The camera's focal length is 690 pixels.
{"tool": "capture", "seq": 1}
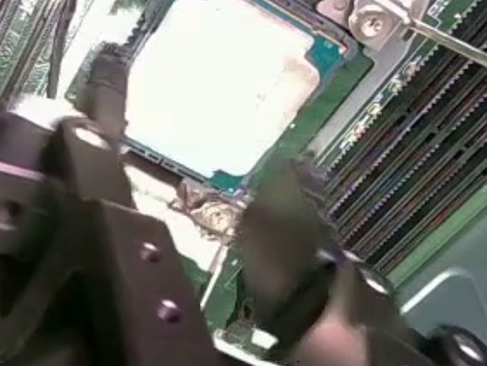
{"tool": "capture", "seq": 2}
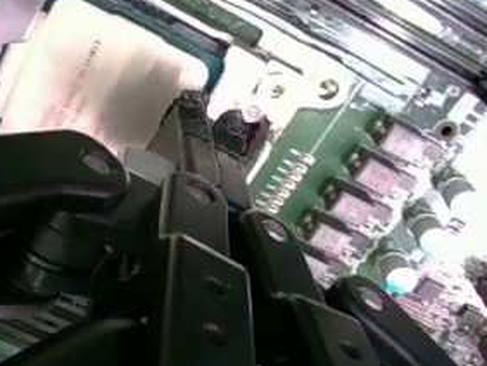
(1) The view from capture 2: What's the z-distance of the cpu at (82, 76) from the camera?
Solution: 6.1 inches.
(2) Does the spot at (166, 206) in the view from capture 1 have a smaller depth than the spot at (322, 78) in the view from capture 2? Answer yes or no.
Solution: No.
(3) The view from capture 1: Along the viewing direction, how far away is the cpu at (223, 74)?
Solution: 6.9 inches.
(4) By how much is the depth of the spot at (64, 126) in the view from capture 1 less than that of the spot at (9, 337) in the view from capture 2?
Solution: 3.5 inches.
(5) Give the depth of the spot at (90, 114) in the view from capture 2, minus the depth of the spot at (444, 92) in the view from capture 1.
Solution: -1.3 inches.
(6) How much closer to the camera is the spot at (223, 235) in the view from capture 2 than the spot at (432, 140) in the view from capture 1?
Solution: 3.3 inches.
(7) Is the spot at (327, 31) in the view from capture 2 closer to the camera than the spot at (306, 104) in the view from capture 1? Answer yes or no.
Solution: Yes.
